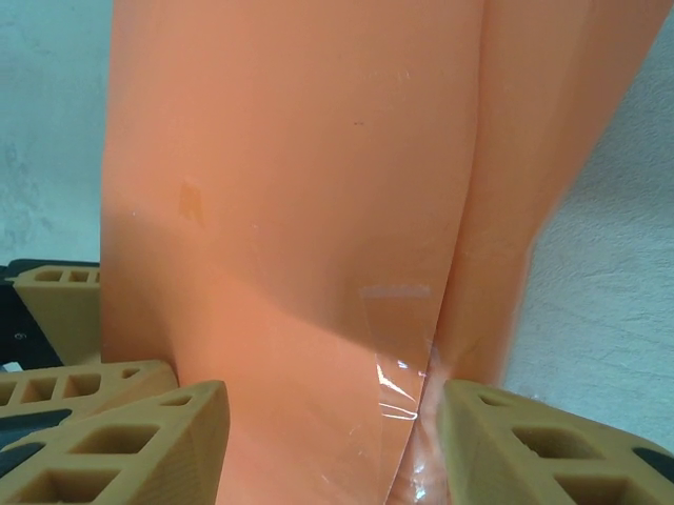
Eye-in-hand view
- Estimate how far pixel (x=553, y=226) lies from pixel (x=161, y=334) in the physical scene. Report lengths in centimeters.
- 14 cm
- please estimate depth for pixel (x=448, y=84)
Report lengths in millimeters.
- 91 mm
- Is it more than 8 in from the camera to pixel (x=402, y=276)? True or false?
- False
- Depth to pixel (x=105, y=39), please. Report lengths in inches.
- 10 in
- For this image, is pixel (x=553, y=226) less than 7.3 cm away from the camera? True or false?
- False
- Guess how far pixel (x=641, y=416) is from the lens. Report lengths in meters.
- 0.13 m
